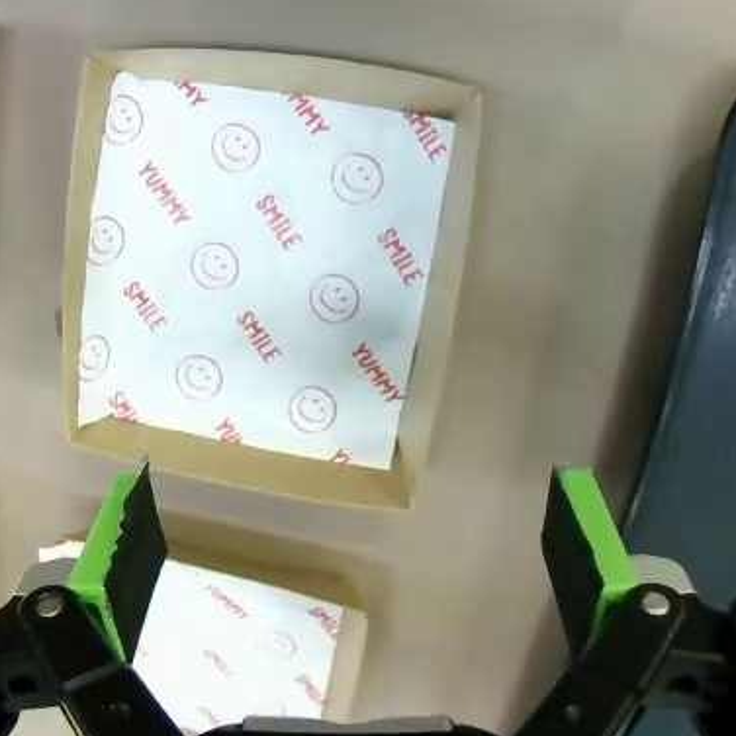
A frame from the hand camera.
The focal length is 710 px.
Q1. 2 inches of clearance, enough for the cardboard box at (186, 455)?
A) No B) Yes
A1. A) No

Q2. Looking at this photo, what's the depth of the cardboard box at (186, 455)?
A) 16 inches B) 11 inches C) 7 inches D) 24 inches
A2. B) 11 inches

